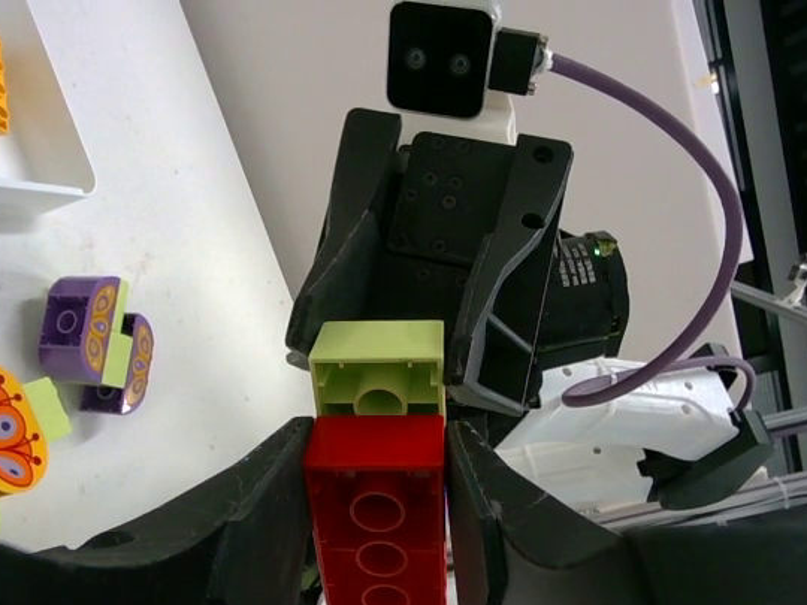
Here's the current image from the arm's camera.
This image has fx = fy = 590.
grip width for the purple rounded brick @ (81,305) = 36 millimeters.
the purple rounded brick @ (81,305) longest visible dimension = 59 millimeters.
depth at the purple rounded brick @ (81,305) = 327 millimeters.
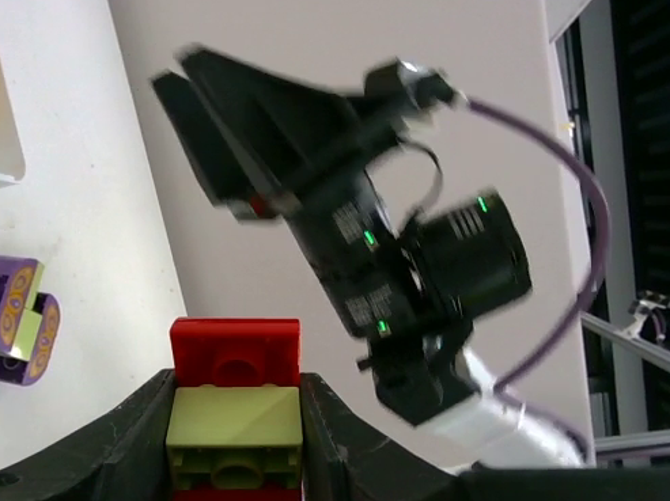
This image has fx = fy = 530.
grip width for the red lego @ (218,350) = 17 millimeters.
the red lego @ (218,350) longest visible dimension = 32 millimeters.
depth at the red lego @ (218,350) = 135 millimeters.
